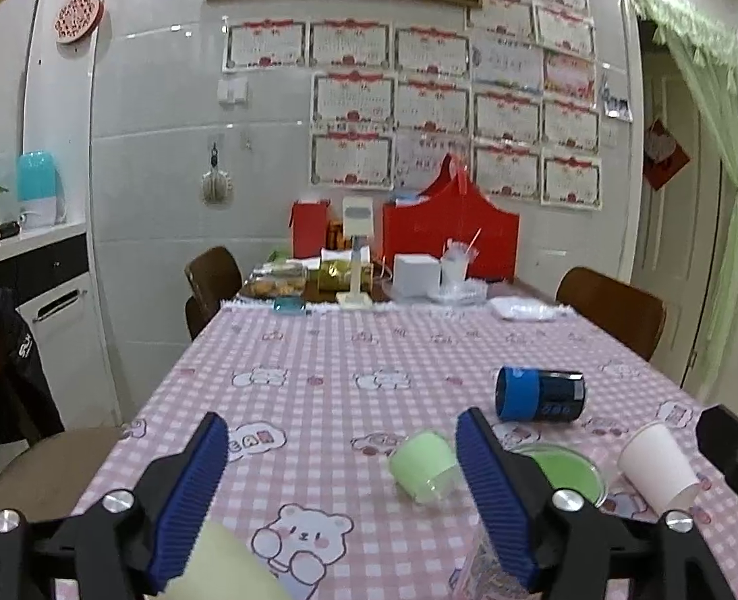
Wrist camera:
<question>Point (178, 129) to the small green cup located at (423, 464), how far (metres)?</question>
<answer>Around 1.337 metres, point to point.</answer>
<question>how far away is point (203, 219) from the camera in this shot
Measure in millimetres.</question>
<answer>Its depth is about 1320 millimetres.</answer>
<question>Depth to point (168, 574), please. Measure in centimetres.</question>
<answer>About 5.9 centimetres from the camera.</answer>
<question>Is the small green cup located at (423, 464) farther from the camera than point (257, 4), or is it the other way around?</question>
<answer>Point (257, 4) is farther.</answer>
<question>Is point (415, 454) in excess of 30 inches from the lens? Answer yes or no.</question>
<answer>no</answer>
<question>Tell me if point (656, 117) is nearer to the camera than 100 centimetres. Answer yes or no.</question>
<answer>no</answer>
